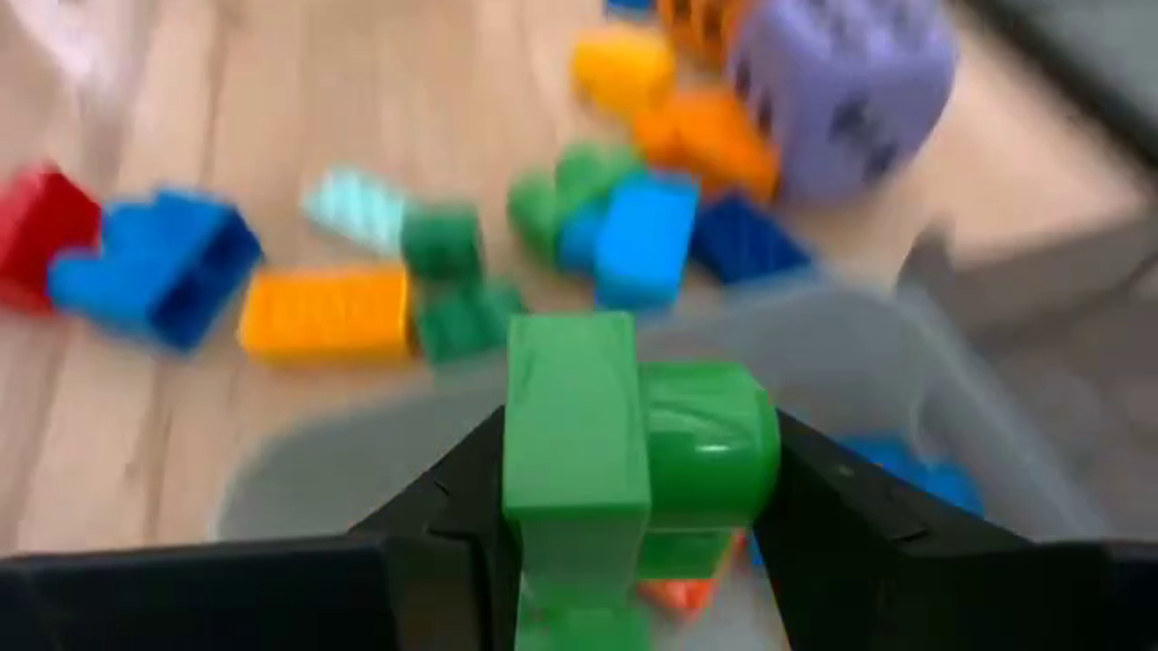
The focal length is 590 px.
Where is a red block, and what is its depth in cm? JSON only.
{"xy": [49, 216], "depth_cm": 25.9}
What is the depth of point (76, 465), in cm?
22.3
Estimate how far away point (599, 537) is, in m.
0.077
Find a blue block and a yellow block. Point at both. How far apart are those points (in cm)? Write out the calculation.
Blue block: at (154, 286), depth ~ 23.1 cm
Yellow block: at (322, 315), depth ~ 23.7 cm
Offset in the image plane ~ 6.6 cm
Depth offset = 23.7 - 23.1 = 0.6 cm
Distance = sqrt(offset in the image plane**2 + depth offset**2) = sqrt(6.6**2 + 0.6**2) = 6.6 cm
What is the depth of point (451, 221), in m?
0.250
